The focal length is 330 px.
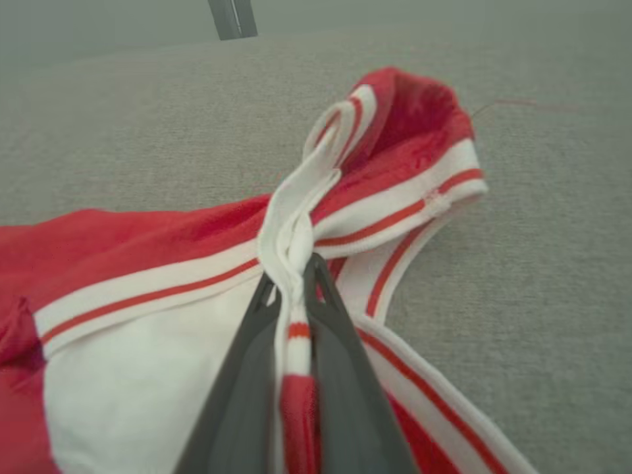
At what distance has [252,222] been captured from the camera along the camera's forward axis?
0.476 ft

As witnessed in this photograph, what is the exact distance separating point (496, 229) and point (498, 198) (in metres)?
0.018

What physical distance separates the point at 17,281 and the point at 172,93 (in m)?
0.158

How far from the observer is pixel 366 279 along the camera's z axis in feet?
0.422

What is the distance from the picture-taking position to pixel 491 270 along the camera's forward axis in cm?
13.4

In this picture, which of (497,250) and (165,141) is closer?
(497,250)

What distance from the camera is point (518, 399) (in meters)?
0.110

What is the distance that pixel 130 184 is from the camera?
0.173 m

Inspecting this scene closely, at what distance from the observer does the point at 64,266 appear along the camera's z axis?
0.143 meters

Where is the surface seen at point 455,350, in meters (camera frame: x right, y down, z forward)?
(0.049, 0.040, 0.118)

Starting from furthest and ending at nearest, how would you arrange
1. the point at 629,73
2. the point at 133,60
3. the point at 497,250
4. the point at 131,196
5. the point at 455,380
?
the point at 133,60 > the point at 629,73 > the point at 131,196 > the point at 497,250 > the point at 455,380

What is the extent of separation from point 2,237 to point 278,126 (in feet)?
0.527

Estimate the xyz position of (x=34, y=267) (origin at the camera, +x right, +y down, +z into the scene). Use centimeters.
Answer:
(-13.9, 1.5, 14.5)

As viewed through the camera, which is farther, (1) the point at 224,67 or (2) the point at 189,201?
(1) the point at 224,67

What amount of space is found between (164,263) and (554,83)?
0.806 ft

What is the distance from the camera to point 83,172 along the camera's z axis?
183 mm

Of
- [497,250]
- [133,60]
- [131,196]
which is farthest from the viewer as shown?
[133,60]

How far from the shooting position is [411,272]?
13.4 centimetres

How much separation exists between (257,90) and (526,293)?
19.0 centimetres

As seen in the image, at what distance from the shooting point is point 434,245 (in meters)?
0.141

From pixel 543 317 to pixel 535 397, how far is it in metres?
0.029

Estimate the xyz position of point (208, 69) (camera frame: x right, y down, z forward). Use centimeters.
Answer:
(-8.3, -13.0, 24.0)

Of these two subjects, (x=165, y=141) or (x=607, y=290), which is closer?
(x=607, y=290)
